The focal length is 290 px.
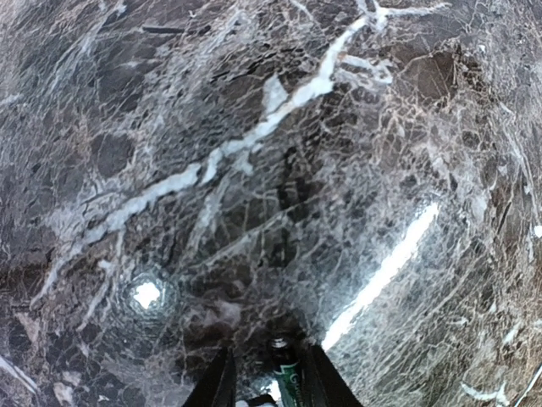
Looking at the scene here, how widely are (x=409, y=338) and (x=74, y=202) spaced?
0.140 m

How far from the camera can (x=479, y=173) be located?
100 mm

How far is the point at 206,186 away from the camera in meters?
0.093

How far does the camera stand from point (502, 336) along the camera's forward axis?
105mm

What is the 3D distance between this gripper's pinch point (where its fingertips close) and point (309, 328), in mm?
18

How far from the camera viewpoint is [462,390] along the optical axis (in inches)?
4.11

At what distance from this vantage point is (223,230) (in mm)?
94

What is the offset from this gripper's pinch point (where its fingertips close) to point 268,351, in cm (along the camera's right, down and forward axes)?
(-0.1, -0.1, 0.4)

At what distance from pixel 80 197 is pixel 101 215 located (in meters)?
0.011

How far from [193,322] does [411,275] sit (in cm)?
8.2

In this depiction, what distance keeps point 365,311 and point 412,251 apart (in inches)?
1.12

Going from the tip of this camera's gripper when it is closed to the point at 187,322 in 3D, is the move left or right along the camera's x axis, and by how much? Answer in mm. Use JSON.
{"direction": "left", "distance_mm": 29}

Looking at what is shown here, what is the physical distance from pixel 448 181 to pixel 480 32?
84mm

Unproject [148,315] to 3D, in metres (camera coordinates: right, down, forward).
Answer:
(-0.041, 0.040, 0.093)

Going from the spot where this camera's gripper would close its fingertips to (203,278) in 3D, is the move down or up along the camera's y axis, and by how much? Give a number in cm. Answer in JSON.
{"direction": "up", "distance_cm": 2.9}

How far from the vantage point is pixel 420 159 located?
0.321 feet

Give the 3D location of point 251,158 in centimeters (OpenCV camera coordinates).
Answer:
(-0.4, -1.5, 9.4)

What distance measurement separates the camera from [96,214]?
0.298 ft

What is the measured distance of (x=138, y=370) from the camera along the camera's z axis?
0.093 m

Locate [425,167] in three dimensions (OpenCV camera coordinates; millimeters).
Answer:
(61, -14, 98)

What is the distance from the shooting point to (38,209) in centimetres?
8.9

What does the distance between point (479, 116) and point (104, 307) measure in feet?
0.564
